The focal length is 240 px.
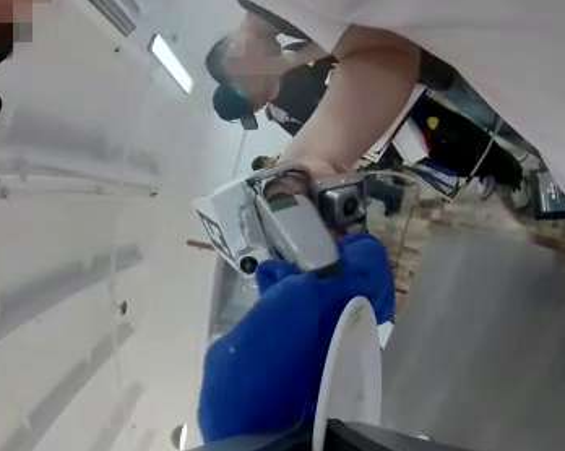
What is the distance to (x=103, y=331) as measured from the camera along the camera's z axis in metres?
3.311

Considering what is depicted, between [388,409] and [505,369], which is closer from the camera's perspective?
[505,369]

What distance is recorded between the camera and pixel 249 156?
14.909 ft

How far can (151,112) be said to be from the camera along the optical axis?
11.957 ft

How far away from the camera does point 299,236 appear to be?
0.147m

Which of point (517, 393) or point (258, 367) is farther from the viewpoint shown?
point (517, 393)

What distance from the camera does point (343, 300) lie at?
0.121 metres

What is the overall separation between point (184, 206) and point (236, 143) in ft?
4.599

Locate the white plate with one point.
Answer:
[346,370]

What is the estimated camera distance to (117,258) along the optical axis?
11.831 feet

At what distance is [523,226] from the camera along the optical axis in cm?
102.8

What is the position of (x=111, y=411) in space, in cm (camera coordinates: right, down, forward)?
(-316.9, 293.4, 310.0)

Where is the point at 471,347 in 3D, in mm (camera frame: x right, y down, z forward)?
(481, 284, 458)

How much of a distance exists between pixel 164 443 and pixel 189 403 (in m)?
1.523

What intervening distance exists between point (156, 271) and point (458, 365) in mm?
4693

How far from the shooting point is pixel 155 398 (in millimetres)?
4204

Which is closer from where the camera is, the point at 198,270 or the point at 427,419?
the point at 427,419

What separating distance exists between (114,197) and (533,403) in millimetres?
4292
